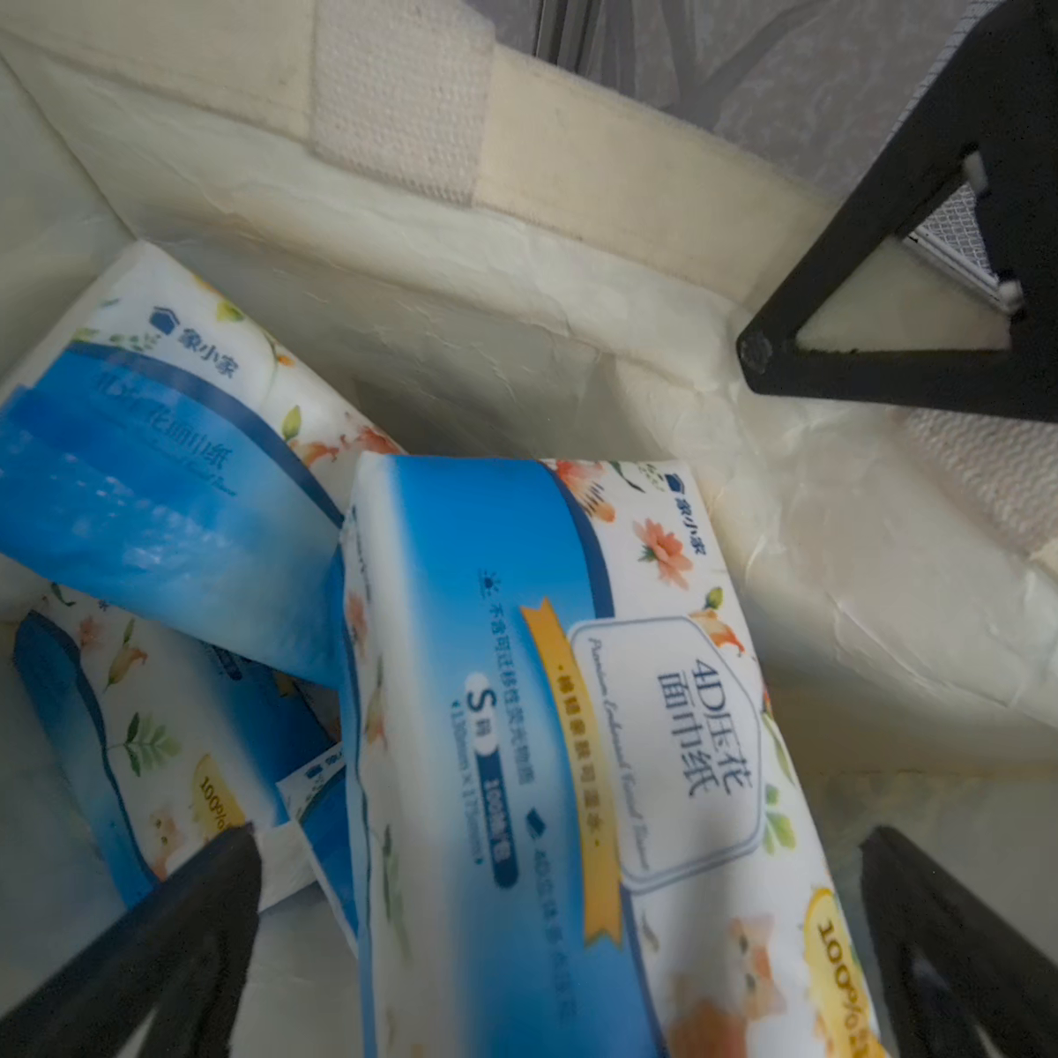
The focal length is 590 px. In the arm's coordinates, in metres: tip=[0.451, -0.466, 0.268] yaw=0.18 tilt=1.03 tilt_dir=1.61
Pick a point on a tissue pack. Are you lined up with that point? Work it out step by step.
Tissue pack: at (154, 460)
Spot straight below the gripper: (561, 862)
Gap right in the picture ≈ -0.094 m
Gap up in the picture ≈ 0.078 m
Picture right, in the arm's axes = (cos(yaw), sin(yaw)) = (cos(0.18), sin(0.18)) = (0.984, 0.179)
Picture up, in the arm's axes = (-sin(yaw), cos(yaw)) = (-0.179, 0.984)
Move = gap right * picture right + gap up * picture up = -0.094 * (0.984, 0.179) + 0.078 * (-0.179, 0.984) = (-0.106, 0.060) m
Target = tip + move = (0.451, -0.466) + (-0.106, 0.060) = (0.345, -0.406) m
Distance to move = sqrt((-0.106)^2 + 0.060^2) = 0.122 m
Lined up (within 0.02 m)? 0.122 >= 0.02, so no
